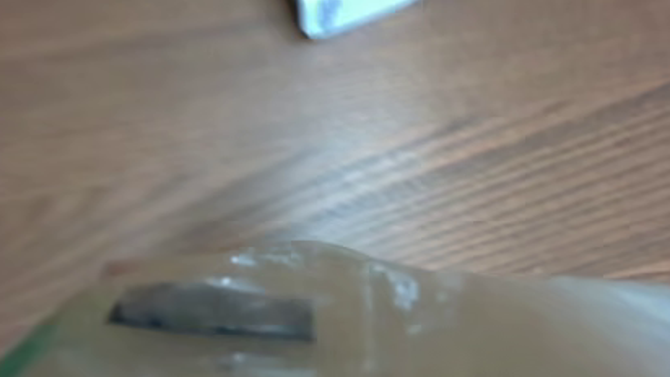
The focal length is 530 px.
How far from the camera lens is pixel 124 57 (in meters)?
0.330

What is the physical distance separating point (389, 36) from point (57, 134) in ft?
0.718

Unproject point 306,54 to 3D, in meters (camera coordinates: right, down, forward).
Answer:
(-0.019, -0.086, 0.343)

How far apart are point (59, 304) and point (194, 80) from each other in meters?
0.160

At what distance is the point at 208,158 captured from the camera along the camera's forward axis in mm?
329

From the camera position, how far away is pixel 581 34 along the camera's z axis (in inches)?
14.44

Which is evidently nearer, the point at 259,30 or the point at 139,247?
the point at 139,247

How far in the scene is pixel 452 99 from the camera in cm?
35.1

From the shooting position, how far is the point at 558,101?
1.179 ft

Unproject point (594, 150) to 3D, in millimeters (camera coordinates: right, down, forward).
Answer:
(173, -25, 358)

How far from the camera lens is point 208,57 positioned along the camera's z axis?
1.102 ft

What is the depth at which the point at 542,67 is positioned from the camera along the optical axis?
1.184 ft

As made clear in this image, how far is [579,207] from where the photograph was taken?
0.353m

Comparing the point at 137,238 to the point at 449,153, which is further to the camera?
the point at 449,153

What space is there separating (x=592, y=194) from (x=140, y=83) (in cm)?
30.2

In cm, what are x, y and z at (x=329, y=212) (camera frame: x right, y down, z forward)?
(-0.4, 1.5, 33.4)

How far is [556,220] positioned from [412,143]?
0.108 meters

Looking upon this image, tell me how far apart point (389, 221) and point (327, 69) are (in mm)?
106

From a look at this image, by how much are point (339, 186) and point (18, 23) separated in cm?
22.5

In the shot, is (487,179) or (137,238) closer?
(137,238)

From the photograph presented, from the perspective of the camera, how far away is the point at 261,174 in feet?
1.087
